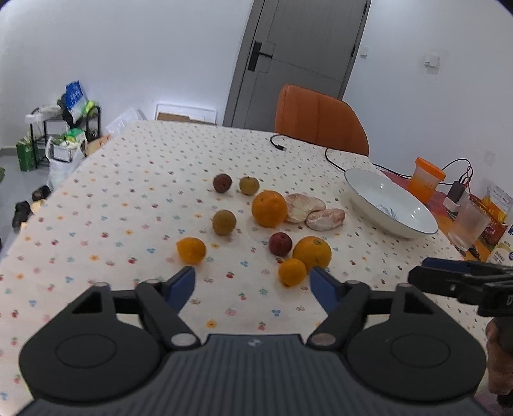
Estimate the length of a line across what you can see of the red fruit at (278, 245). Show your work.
Physical span ~ 2.5 cm
Opposite edges: (274, 255), (285, 233)
Span in pixels = sqrt((285 - 274)**2 + (255 - 233)**2) = 25 px
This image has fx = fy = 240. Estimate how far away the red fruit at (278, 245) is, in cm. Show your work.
Depth = focal length * physical span / span in pixels = 240 * 2.5 / 25 = 24.0 cm
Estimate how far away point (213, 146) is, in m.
0.461
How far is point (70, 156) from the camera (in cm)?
120.1
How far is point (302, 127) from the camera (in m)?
0.750
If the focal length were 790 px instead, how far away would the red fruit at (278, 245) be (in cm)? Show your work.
Depth = focal length * physical span / span in pixels = 790 * 2.5 / 25 = 79.0 cm
